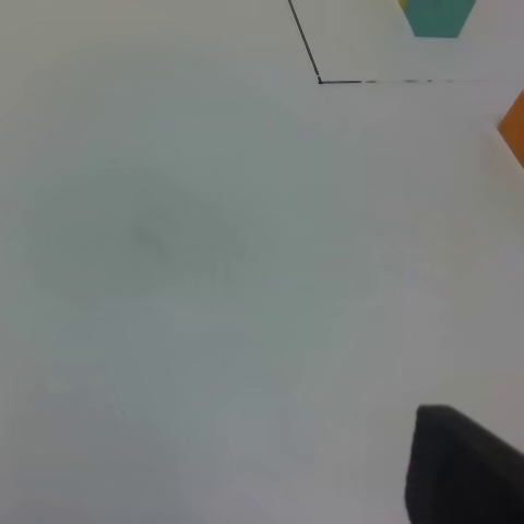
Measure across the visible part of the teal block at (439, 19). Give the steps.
Real size ≈ 4.9 cm
Edges: (407, 19), (466, 19)
Size in the image = 466 − 407 = 59 px
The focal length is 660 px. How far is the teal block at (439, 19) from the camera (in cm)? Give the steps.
Depth = focal length × real size / size in the image = 660 × 4.9 / 59 = 54.8 cm
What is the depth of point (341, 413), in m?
0.375
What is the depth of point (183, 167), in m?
0.472
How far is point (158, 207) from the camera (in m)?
0.449
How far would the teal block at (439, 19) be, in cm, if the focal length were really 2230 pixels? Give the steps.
Depth = focal length × real size / size in the image = 2230 × 4.9 / 59 = 185.2 cm
